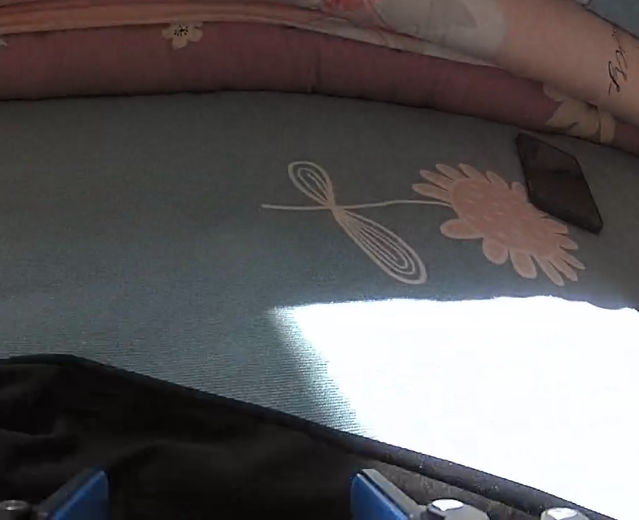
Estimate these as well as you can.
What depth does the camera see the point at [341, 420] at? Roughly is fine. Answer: 23 centimetres
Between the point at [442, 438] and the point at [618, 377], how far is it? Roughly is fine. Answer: 15 centimetres
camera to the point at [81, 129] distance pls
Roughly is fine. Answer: 39 centimetres
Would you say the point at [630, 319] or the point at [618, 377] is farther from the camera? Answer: the point at [630, 319]
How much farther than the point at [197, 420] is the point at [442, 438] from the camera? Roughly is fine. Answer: 3 centimetres
